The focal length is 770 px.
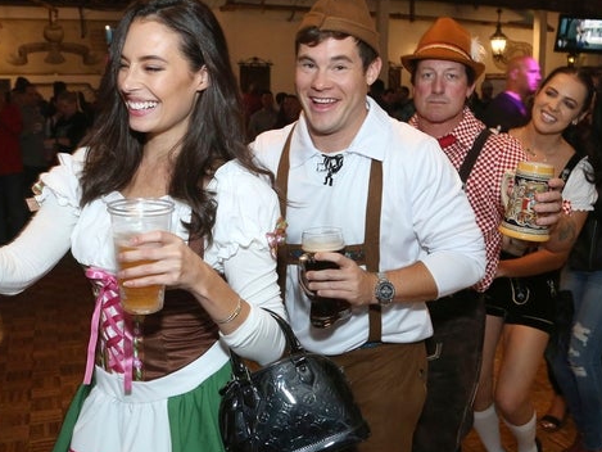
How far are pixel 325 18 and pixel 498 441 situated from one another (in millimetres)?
1959

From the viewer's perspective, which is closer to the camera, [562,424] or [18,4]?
[562,424]

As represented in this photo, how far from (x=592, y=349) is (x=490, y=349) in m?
0.56

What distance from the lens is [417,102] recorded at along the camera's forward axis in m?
2.89

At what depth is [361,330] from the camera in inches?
86.6

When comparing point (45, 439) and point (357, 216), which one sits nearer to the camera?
point (357, 216)

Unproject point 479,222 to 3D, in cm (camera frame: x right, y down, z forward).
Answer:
(63, -1, 272)

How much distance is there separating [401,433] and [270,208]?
0.93m

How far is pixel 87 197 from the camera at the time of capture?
1.73 metres

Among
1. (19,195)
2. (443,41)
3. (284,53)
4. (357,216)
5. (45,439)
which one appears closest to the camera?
(357,216)

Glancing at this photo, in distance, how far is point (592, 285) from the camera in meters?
3.45

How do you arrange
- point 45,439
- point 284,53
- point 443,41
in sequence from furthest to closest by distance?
1. point 284,53
2. point 45,439
3. point 443,41

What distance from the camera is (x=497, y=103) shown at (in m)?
4.67

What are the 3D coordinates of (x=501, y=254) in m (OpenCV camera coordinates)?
(0.81, 0.12, 3.13)

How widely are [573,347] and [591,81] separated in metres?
1.14

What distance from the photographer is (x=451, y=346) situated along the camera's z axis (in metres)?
2.69

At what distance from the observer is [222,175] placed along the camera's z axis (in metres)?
1.68

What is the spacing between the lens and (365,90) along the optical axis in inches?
88.4

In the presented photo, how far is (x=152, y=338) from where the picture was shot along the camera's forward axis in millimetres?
1642

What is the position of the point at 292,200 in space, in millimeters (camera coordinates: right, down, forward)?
(-27, -73, 2233)

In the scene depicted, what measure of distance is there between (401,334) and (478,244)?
341 millimetres

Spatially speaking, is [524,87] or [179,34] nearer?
[179,34]

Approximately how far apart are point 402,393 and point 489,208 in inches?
32.2
